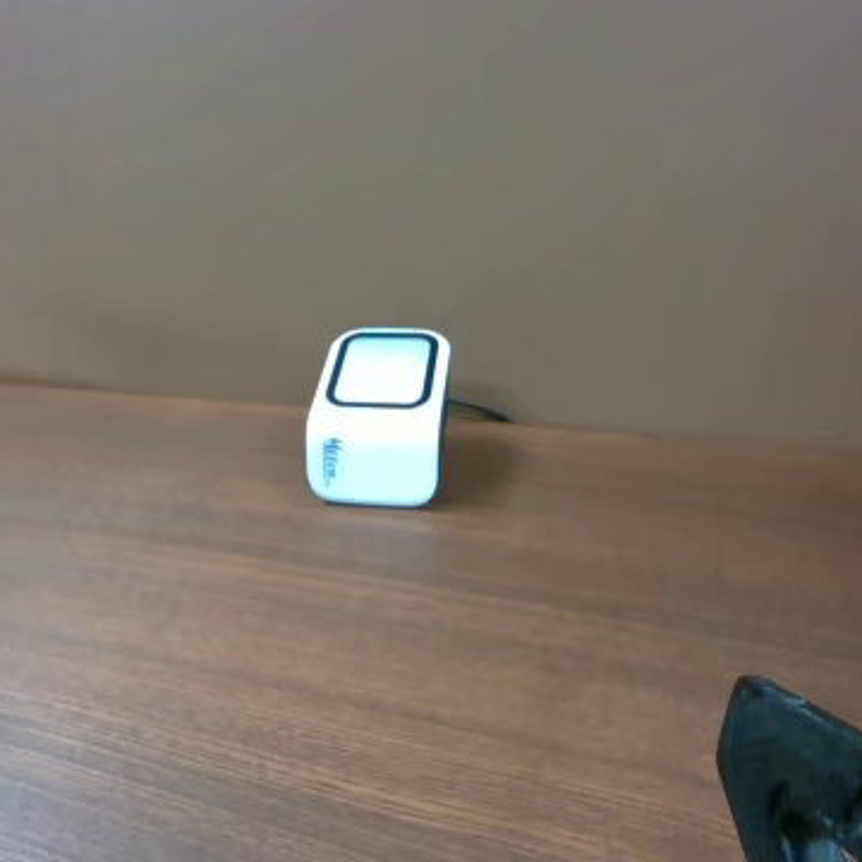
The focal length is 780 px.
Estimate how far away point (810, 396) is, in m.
0.559
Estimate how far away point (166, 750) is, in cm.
34.2
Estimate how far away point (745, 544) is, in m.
0.461
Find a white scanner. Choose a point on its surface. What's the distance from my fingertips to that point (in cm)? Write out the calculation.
Where the fingertips would meet: at (344, 714), depth: about 9.5 cm
White scanner: at (379, 403), depth: about 52.5 cm
Forward = object depth - fingertip depth = 52.5 - 9.5 = 43.0 cm
Right of the fingertips: about 2.3 cm
Down from the fingertips: about -5.2 cm
Straight-line distance = sqrt(forward^2 + right^2 + down^2) = sqrt(43.0^2 + 2.3^2 + (-5.2)^2) = 43.4 cm
